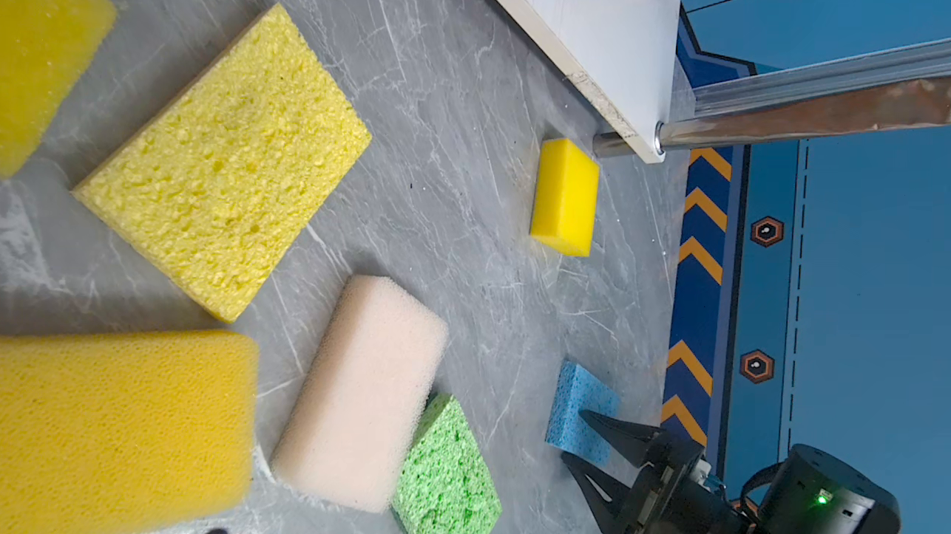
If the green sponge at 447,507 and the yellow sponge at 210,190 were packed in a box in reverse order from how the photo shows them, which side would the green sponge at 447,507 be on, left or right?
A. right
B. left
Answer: B
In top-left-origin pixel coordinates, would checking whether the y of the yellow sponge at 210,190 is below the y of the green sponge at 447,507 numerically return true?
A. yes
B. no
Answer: A
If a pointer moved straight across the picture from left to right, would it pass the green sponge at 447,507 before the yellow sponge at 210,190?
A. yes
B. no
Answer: B
